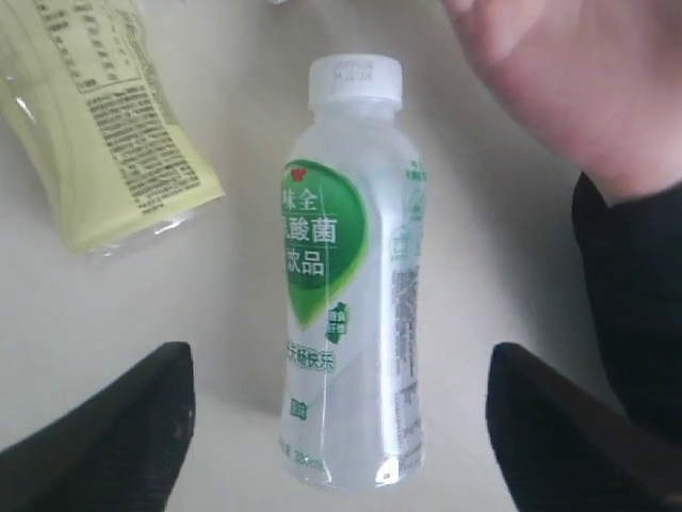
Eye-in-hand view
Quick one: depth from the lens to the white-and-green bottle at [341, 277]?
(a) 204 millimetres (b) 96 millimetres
(a)
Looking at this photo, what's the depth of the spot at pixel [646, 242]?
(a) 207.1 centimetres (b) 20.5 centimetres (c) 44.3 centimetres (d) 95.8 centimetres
(b)
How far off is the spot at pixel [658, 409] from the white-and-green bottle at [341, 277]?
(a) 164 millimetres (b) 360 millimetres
(a)
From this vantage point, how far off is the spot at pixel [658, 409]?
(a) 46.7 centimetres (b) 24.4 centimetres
(b)
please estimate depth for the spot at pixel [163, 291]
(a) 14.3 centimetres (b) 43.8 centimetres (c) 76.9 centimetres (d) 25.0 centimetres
(d)
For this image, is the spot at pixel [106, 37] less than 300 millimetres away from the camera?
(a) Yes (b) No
(a)
